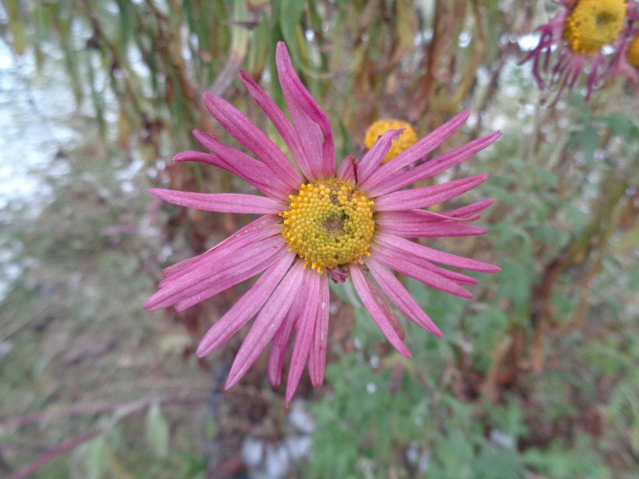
In three-dimensional space, how far apart are the pink ray petal at [212, 272] and the pink chrysanthemum flower at [318, 231] in m?
0.023 m

what depth is the pink chrysanthemum flower at [318, 231] at
(Unit: m)
0.101 m

Which of the curled pink petal at [220, 202] or the spot at [626, 39] is the shorter distance from the camera?
the curled pink petal at [220, 202]

Tell me the distance from the viewpoint to the pink ray petal at [212, 272]. (Unit: m)
0.091 m

delta depth the spot at [267, 56] vs the spot at [224, 252] in m?
0.029 m

Compute the depth of the spot at [327, 169] in camera coordinates. (Unit: m)
0.100 m

what's the real distance the curled pink petal at [220, 202] to the spot at [626, 39]
(Unit: m)
0.109 m

I need the actual distance from the spot at [224, 252] to the spot at [327, 169], not the on-screen one. (Unit: m)
0.026 m

